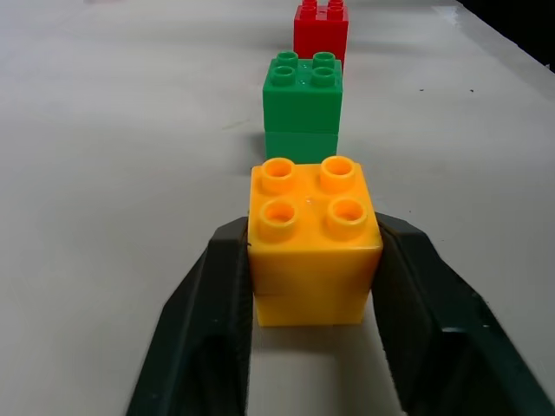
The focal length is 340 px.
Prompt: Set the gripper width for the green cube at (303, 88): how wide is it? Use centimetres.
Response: 2.9 cm

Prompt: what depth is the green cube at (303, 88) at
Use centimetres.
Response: 12.8 cm

